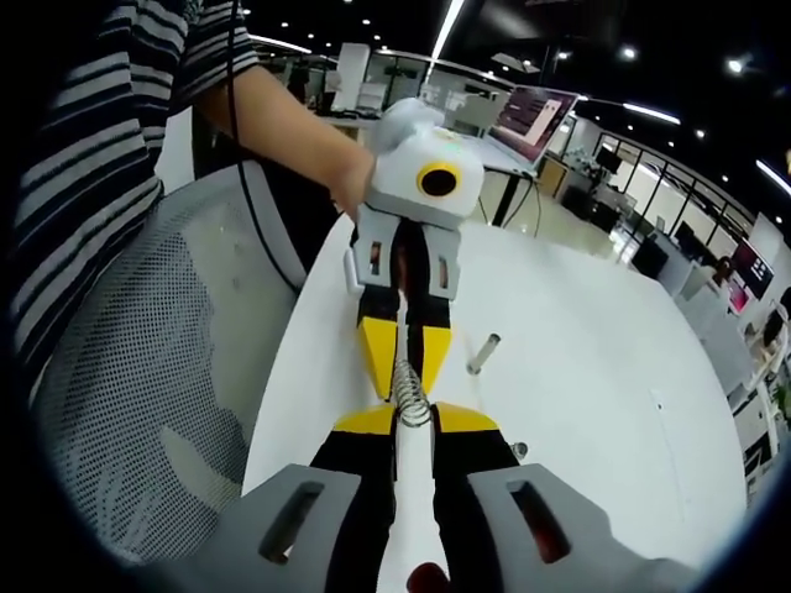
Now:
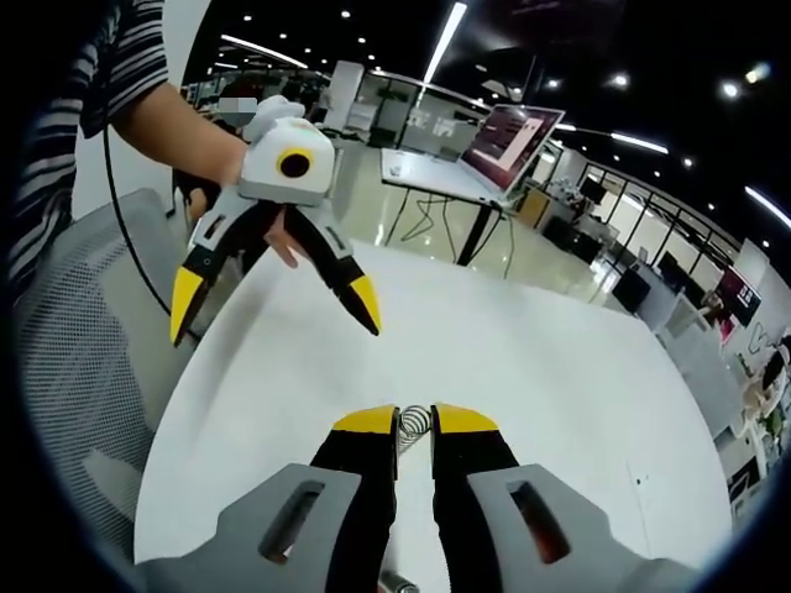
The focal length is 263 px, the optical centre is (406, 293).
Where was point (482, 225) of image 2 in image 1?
[512, 192]
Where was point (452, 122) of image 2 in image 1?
[464, 96]
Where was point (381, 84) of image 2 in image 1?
[388, 63]
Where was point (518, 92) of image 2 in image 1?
[528, 64]
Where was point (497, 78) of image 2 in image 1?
[506, 51]
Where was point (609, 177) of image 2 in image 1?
[624, 146]
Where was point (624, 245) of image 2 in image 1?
[642, 214]
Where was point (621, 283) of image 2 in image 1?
[639, 252]
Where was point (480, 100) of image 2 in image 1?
[490, 73]
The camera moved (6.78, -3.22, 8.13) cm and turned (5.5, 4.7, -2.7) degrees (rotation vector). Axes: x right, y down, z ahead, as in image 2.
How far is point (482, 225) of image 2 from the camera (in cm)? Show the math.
In image 1: (512, 192)
Lens distortion: too large to triangulate
Estimated depth ≈ 74.2 cm
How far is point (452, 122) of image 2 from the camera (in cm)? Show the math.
In image 1: (464, 96)
Lens distortion: too large to triangulate
Estimated depth ≈ 455.5 cm
